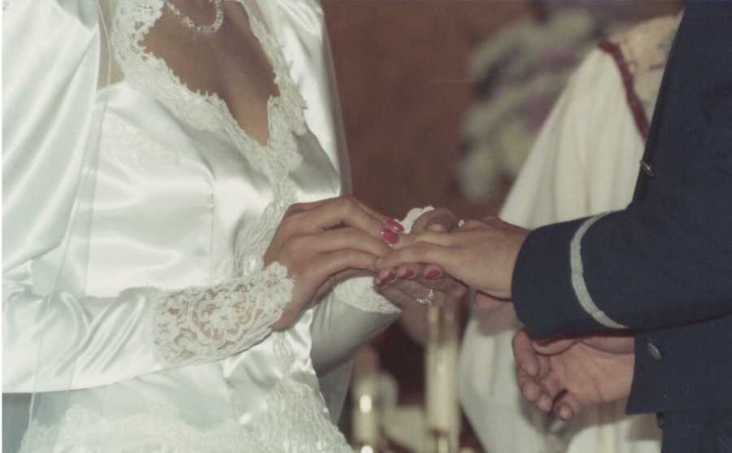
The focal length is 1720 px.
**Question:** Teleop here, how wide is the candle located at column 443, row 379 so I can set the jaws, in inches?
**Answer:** 1.9 inches

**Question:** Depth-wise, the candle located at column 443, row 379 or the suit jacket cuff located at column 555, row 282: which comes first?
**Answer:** The suit jacket cuff

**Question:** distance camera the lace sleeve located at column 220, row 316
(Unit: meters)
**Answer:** 1.895 meters

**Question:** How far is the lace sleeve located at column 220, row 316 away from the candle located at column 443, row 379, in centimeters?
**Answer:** 104.0 centimeters

